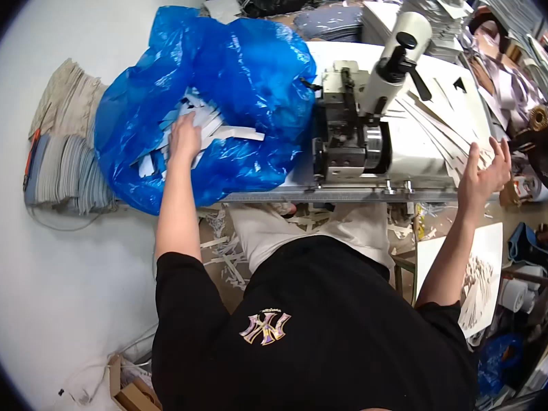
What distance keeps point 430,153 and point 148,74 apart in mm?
634

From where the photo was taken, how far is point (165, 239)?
349 mm

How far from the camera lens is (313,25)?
0.976m

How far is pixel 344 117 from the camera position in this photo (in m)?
0.358

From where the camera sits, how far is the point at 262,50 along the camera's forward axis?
39.9 centimetres

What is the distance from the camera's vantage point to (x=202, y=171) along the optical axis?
0.516 m

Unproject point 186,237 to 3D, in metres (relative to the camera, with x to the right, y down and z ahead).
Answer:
(-0.162, 0.059, 0.363)

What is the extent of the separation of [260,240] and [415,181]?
18.29 inches

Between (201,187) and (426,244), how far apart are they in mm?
785

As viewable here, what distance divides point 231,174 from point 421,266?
0.724 m

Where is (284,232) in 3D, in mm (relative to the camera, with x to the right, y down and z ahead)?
(33, 89, 679)

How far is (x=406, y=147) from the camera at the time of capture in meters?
0.340

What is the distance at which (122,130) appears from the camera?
359 millimetres

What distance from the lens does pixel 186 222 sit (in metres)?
0.375

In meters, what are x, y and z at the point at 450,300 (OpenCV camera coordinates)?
(0.336, 0.185, 0.263)

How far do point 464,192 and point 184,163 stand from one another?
21.38 inches

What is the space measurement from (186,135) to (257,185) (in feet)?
0.685

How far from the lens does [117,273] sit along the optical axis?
579 millimetres
